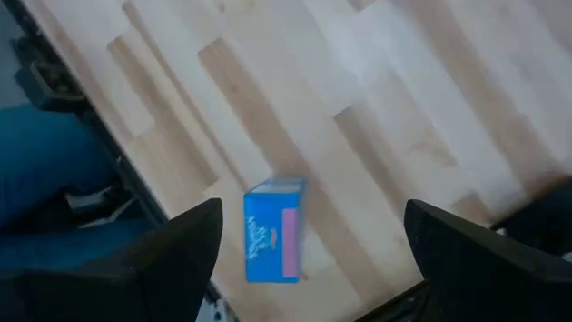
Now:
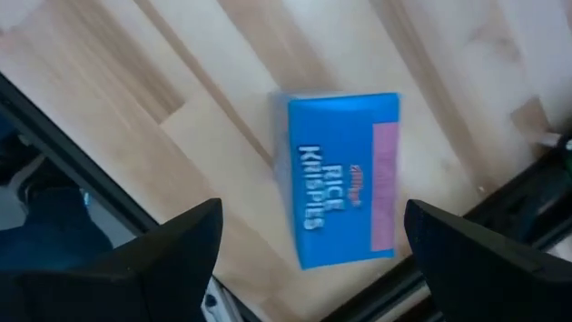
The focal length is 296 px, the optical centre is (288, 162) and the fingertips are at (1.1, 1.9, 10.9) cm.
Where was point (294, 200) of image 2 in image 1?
[244, 243]
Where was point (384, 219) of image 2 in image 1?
[289, 258]
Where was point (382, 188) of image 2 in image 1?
[287, 242]
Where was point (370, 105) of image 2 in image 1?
[281, 199]
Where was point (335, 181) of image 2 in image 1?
[262, 236]
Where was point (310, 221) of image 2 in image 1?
[251, 254]
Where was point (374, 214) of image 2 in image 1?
[284, 255]
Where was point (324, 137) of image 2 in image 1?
[258, 213]
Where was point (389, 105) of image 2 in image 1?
[291, 200]
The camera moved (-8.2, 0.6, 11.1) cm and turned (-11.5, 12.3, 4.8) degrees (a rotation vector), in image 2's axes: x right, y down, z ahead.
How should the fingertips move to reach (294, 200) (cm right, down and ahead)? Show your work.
Match in image 1: (244, 243)
Lens distortion: small
Without the rotation = (244, 243) rotated by (11.5, -12.3, -4.8) degrees = (183, 190)
Parallax in x = 183 − 294 = -111 px
Pixels from centre = 183 − 288 = -105 px
Depth = (focal length × move right − pixels from centre × move ahead) / parallax = (296 × (-8.2) − (-105) × 11.1) / (-111) = (-2427.2 − (-1165.5)) / (-111) = -1261.7 / (-111) = 11.4 cm
Right of the camera = (x − centre x) × depth / focal length = (294 − 288) × 11.4 / 296 = 0.2 cm
Down from the camera = (y − centre y) × depth / focal length = (200 − 162) × 11.4 / 296 = 1.5 cm
Offset = (right, down, depth) − fingertips = (0.2, 1.5, 11.4) − (1.1, 1.9, 10.9) = (-0.9, -0.4, 0.5) cm
Would the fingertips close on that exact spot? maybe
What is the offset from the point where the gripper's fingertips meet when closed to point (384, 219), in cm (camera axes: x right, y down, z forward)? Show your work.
Match in image 1: (289, 258)
Lens distortion: small
Without the rotation = (289, 258) rotated by (11.5, -12.3, -4.8) degrees = (231, 199)
Parallax in x = 231 − 384 = -153 px
Pixels from centre = 231 − 288 = -57 px
Depth = (focal length × move right − pixels from centre × move ahead) / parallax = (296 × (-8.2) − (-57) × 11.1) / (-153) = (-2427.2 − (-632.7)) / (-153) = -1794.5 / (-153) = 11.7 cm
Right of the camera = (x − centre x) × depth / focal length = (384 − 288) × 11.7 / 296 = 3.8 cm
Down from the camera = (y − centre y) × depth / focal length = (219 − 162) × 11.7 / 296 = 2.3 cm
Offset = (right, down, depth) − fingertips = (3.8, 2.3, 11.7) − (1.1, 1.9, 10.9) = (2.7, 0.4, 0.8) cm
Would the fingertips close on that exact spot? maybe
